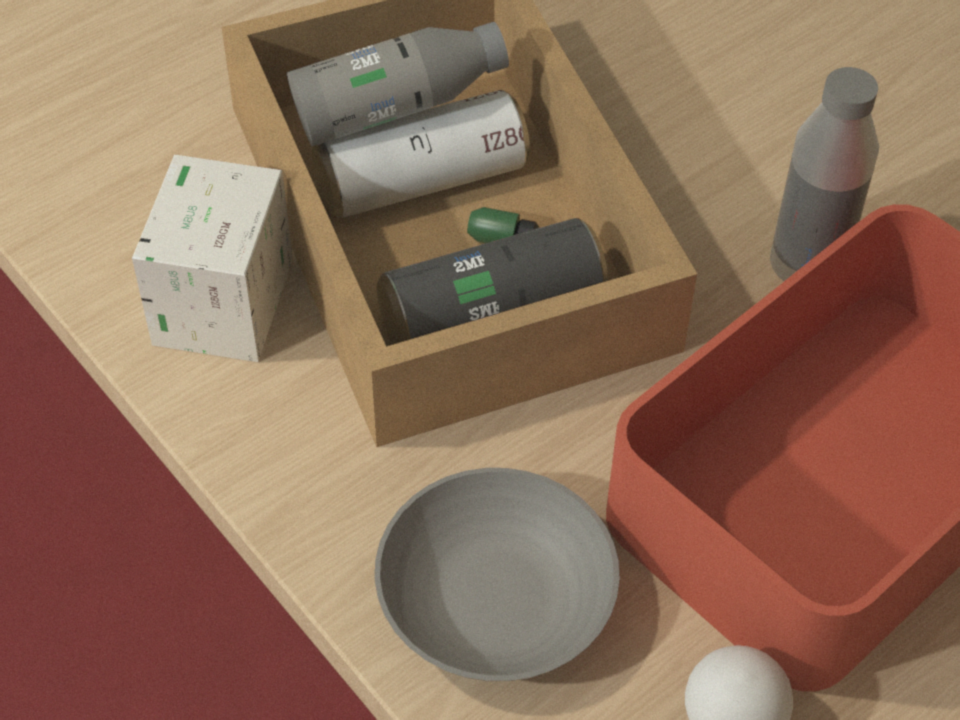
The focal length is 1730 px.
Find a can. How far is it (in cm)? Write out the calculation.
Location: (422, 153)
Endpoints: (411, 114), (432, 192)
Size in pixels = √((432 - 411)² + (192 - 114)²) = 81 px
Real size ≈ 5.2 cm
Distance from the camera = focal length × real size / size in pixels = 1730 × 5.2 / 81 = 111.1 cm
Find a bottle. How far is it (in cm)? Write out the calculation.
Location: (393, 79)
Endpoints: (297, 110), (504, 43)
Size in pixels = √((504 - 297)² + (110 - 43)²) = 218 px
Real size ≈ 13.8 cm
Distance from the camera = focal length × real size / size in pixels = 1730 × 13.8 / 218 = 109.5 cm
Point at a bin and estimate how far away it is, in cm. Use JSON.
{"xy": [809, 453], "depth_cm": 101.7}
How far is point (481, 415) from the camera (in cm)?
103.5
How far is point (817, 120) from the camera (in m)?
1.006
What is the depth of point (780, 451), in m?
1.018
